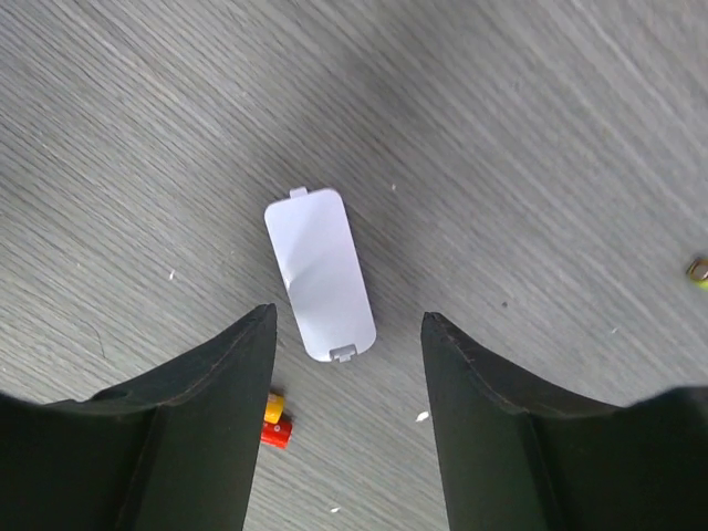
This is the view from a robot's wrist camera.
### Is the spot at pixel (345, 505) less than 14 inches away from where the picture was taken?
Yes.

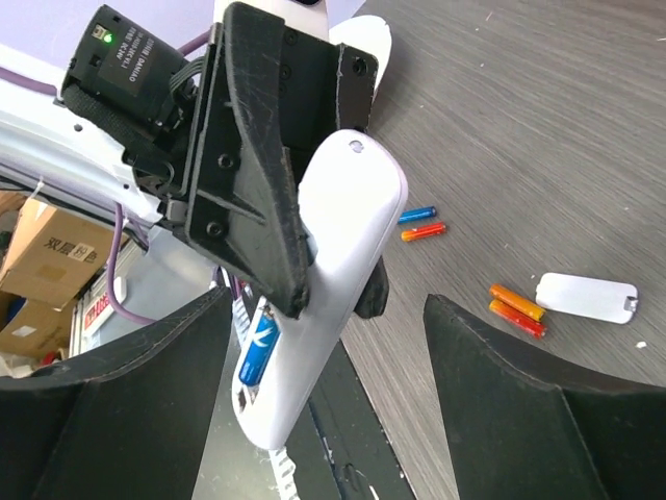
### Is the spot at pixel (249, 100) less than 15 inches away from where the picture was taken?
Yes.

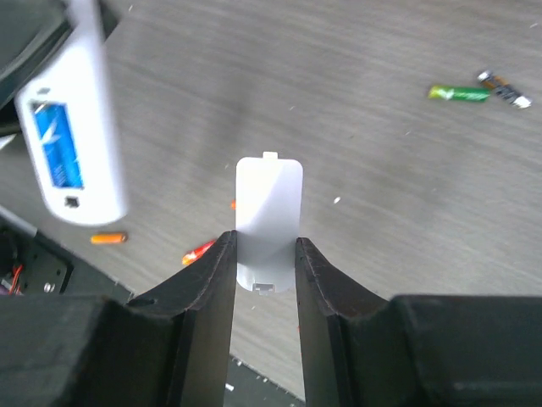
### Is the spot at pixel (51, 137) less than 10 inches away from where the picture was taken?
Yes.

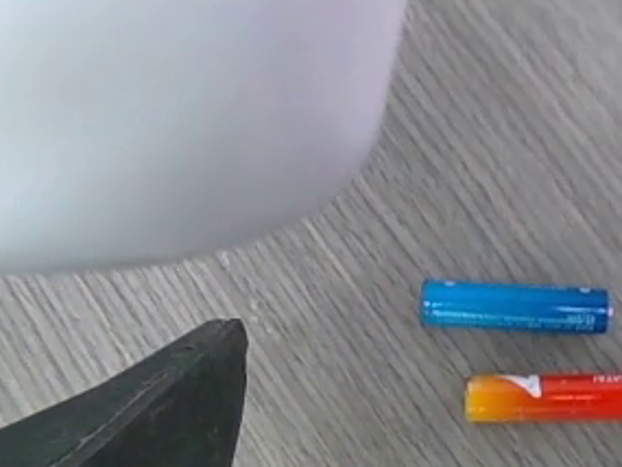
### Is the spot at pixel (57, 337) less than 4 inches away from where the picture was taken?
No.

